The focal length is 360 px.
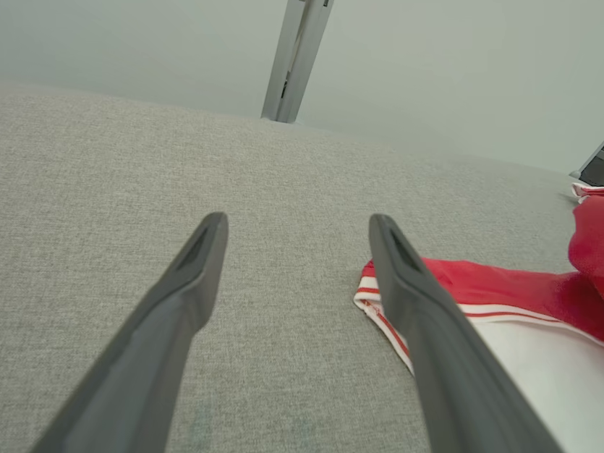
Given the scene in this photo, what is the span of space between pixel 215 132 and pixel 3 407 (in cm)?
27.3

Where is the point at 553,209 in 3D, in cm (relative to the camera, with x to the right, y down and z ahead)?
(31.1, -2.1, 44.1)

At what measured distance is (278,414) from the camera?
172 mm

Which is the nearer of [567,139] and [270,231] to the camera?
[270,231]

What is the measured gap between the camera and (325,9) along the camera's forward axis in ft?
1.980

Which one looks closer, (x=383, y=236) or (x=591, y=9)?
(x=383, y=236)

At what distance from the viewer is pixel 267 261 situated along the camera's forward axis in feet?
0.763

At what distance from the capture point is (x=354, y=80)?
71.0 centimetres

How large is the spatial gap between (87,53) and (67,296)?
0.545m

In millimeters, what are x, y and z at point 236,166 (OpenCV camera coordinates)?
(-57, -53, 304)

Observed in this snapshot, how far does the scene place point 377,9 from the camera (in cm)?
62.7

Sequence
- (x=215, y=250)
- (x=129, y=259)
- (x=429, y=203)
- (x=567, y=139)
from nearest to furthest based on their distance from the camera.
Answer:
(x=215, y=250) < (x=129, y=259) < (x=429, y=203) < (x=567, y=139)

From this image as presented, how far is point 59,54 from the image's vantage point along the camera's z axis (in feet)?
1.759

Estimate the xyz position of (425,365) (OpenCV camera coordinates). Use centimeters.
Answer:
(2.5, 2.8, 7.3)

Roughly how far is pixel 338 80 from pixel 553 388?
24.88 inches

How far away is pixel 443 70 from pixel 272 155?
59.2 cm

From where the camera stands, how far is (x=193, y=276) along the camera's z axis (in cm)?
7.9

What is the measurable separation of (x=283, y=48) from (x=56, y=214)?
543 mm

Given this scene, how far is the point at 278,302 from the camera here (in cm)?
21.4

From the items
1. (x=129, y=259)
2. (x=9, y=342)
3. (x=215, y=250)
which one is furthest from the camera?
(x=129, y=259)

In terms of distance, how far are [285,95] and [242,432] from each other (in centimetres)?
64.3

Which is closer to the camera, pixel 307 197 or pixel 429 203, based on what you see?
pixel 307 197

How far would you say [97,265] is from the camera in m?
0.194
